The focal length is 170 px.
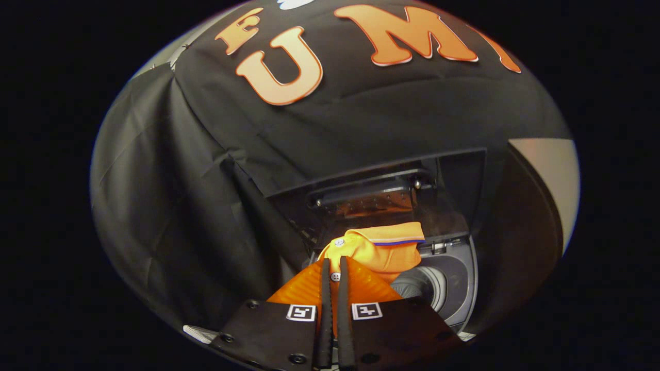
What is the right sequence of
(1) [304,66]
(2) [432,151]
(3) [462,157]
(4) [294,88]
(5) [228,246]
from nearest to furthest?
1. (3) [462,157]
2. (1) [304,66]
3. (4) [294,88]
4. (2) [432,151]
5. (5) [228,246]

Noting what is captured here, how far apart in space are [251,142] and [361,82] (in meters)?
0.513

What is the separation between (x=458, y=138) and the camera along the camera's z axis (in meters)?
0.437

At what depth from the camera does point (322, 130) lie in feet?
1.838

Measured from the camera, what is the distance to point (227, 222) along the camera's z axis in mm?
601

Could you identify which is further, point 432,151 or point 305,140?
point 305,140

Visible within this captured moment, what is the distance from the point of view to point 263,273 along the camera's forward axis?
68.1cm

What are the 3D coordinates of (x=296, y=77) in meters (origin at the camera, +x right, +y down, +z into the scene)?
(-0.120, -0.405, 0.400)

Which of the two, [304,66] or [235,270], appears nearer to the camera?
[304,66]

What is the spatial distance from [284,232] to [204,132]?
2.406ft

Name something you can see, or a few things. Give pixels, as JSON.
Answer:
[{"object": "orange shirt", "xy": [379, 250]}, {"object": "washing machine", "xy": [454, 288]}, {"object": "round tub", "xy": [427, 288]}]

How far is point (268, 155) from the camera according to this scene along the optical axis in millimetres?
678

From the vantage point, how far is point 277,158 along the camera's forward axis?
699 millimetres

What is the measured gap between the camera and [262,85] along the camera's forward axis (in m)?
0.435

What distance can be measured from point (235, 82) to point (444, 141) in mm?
829

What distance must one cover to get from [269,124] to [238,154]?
0.200 meters

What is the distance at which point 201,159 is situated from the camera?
510 mm

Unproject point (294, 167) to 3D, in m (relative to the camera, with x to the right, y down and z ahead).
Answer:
(-0.182, -0.107, 0.737)
